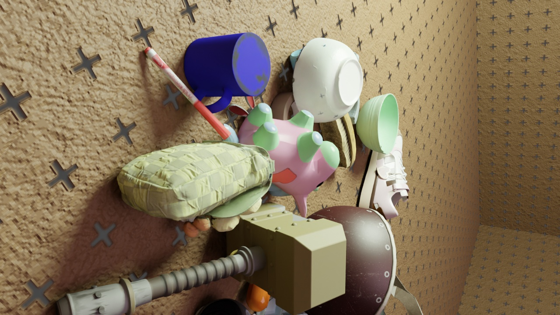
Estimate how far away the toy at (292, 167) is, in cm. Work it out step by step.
Endpoints: (244, 118), (327, 179)
Real span ≈ 16.2 cm
Span in the image = √((327 - 244)² + (179 - 118)²) = 103 px
Focal length ≈ 400 px
Depth = focal length × real span / span in the image = 400 × 16.2 / 103 = 62.9 cm
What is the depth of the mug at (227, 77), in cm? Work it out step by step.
Endpoints: (184, 72), (270, 72)
Real span ≈ 11.4 cm
Span in the image = 270 - 184 = 86 px
Depth = focal length × real span / span in the image = 400 × 11.4 / 86 = 53.0 cm
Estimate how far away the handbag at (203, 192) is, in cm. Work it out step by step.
Endpoints: (119, 189), (274, 165)
Real span ≈ 19.4 cm
Span in the image = √((274 - 119)² + (189 - 165)²) = 157 px
Depth = focal length × real span / span in the image = 400 × 19.4 / 157 = 49.4 cm
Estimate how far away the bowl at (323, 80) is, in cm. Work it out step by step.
Endpoints: (327, 38), (327, 122)
Real span ≈ 15.0 cm
Span in the image = 122 - 38 = 84 px
Depth = focal length × real span / span in the image = 400 × 15.0 / 84 = 71.4 cm
